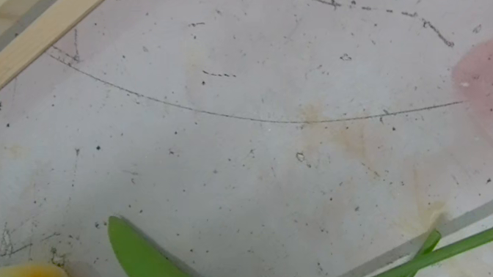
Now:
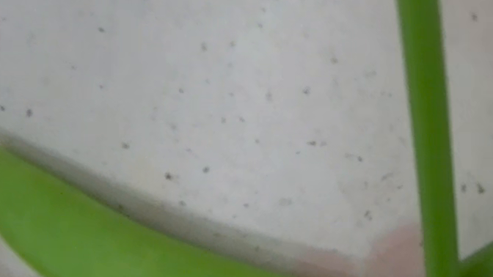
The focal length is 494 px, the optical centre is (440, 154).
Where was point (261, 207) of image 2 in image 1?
[223, 270]
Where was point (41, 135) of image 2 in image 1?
[142, 221]
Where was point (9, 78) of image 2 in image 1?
[138, 196]
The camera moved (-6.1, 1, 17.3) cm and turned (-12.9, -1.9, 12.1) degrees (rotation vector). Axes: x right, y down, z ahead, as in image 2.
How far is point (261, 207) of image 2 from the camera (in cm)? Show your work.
Same point in image 1: (223, 270)
Lens distortion: small, but non-square pixels can throw off triangulation
Depth by eye ~ 9.9 cm
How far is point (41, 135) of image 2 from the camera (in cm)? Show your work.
Same point in image 1: (142, 221)
Lens distortion: small
Without the rotation = (142, 221) rotated by (12.9, 1.9, -12.1) degrees = (177, 167)
Disparity in x = 177 - 41 = 136 px
Pixels from centre = 177 - 440 = -263 px
Depth = (focal length * move right - pixels from centre * move ahead) / disparity = (494 * (-6.1) - (-263) * 17.3) / 136 = (-3013.4 - (-4549.9)) / 136 = 1536.5 / 136 = 11.3 cm
